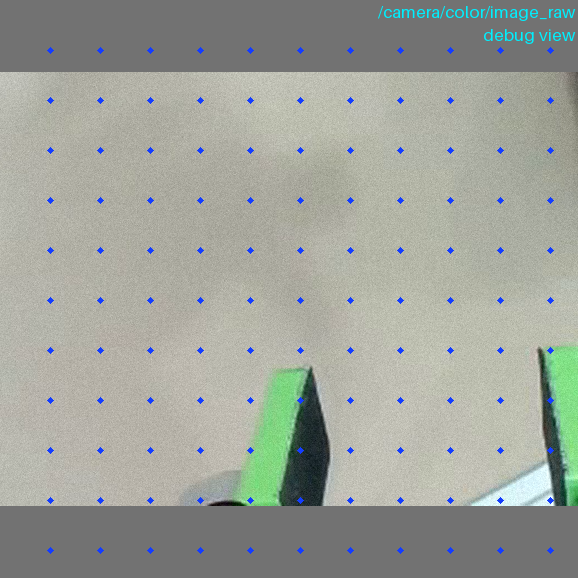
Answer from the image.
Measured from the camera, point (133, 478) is 35.0 cm away.
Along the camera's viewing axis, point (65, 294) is 31.7 cm out.
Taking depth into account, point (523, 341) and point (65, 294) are 21.1 cm apart.
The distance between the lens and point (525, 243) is 35.8 cm.
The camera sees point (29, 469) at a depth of 33.7 cm.
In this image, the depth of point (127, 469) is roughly 34.8 cm.
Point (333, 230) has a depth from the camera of 33.4 cm.
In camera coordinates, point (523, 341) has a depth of 37.6 cm.
